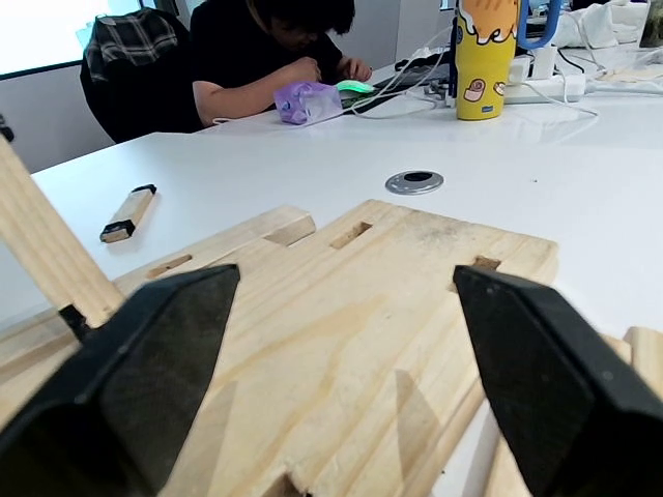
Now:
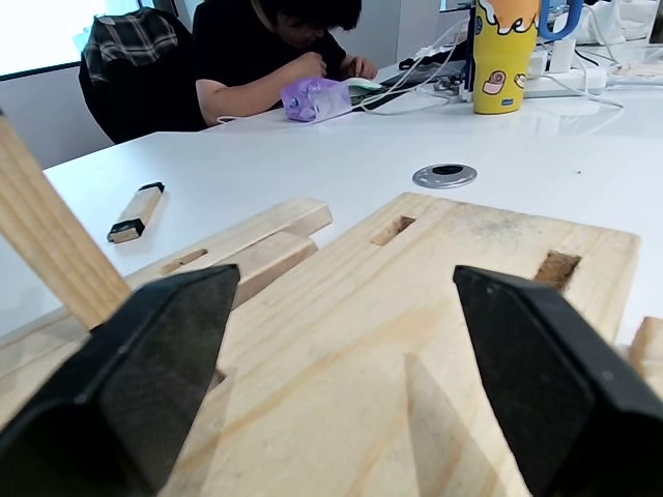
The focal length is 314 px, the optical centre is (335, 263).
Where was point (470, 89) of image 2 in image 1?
[454, 95]
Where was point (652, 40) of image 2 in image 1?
[642, 44]
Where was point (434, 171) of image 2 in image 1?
[406, 177]
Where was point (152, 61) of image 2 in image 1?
[152, 61]
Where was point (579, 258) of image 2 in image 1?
[499, 262]
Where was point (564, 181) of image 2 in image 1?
[520, 189]
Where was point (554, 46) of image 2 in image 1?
[535, 53]
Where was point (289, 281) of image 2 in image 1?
[253, 279]
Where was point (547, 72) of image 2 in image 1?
[529, 79]
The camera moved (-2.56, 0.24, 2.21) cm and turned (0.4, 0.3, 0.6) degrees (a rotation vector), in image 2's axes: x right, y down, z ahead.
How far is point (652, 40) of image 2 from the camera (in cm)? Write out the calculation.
Match in image 1: (642, 44)
Lens distortion: too large to triangulate
Estimated depth ≈ 78.7 cm
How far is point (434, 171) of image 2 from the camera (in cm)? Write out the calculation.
Match in image 1: (406, 177)
Lens distortion: small
Corrected for the turn = (406, 177) rotated by (-0.4, -0.3, -0.6) degrees = (403, 179)
Disparity in x = 403 - 434 = -31 px
Pixels from centre = 403 - 335 = 68 px
Depth = (focal length * move right - pixels from centre * move ahead) / disparity = (314 * (-2.56) - 68 * 2.21) / (-31) = (-803.84 - 150.28) / (-31) = -954.12 / (-31) = 30.8 cm
